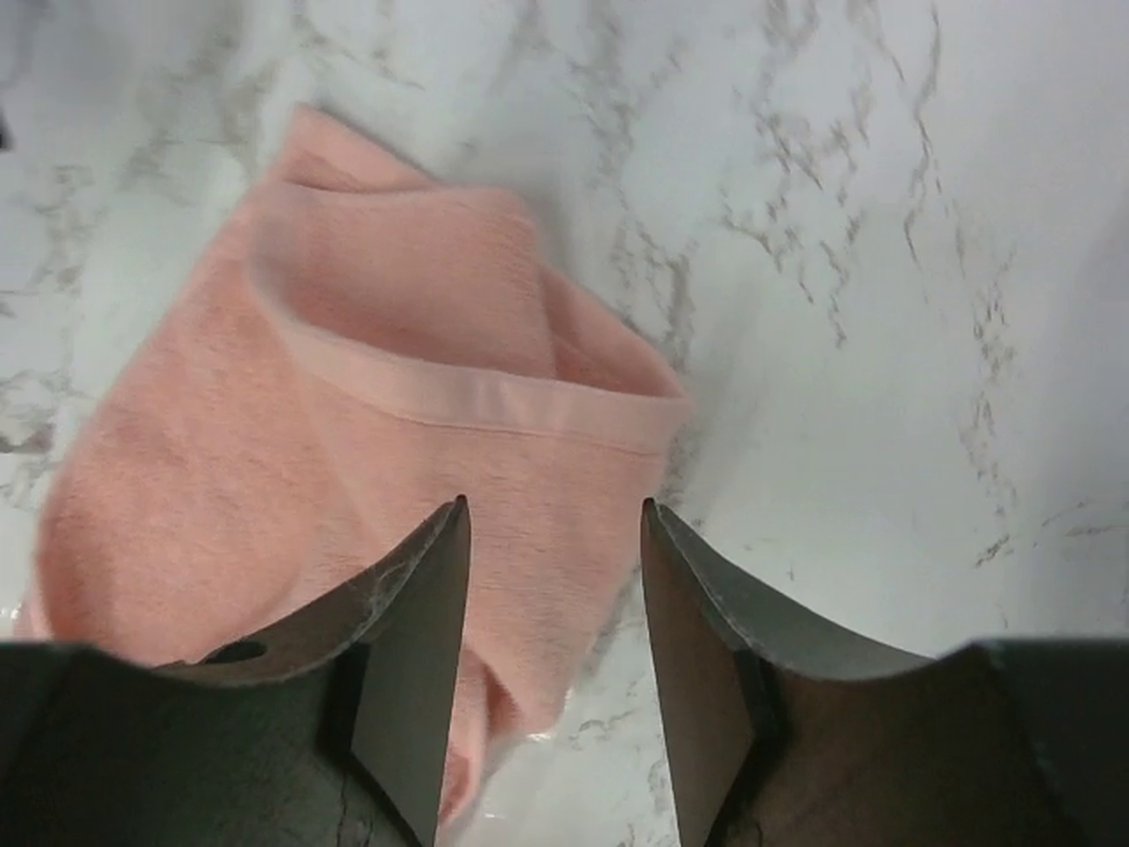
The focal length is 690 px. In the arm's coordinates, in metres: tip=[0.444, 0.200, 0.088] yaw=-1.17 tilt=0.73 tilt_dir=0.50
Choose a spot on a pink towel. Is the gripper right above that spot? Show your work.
Pink towel: at (371, 353)
Spot straight below the gripper: (567, 477)
Offset right in the picture ~ -0.049 m
Offset up in the picture ~ 0.035 m
Picture right, in the arm's axes = (cos(yaw), sin(yaw)) = (cos(-1.17), sin(-1.17)) = (0.390, -0.921)
Picture up, in the arm's axes = (-sin(yaw), cos(yaw)) = (0.921, 0.390)
Move = offset right * picture right + offset up * picture up = -0.049 * (0.390, -0.921) + 0.035 * (0.921, 0.390) = (0.013, 0.059) m
Goal = tip + move = (0.444, 0.200) + (0.013, 0.059) = (0.457, 0.259) m
Length of the move = sqrt(0.013**2 + 0.059**2) = 0.060 m
Lined up (within 0.02 m)? 0.060 >= 0.02, so no
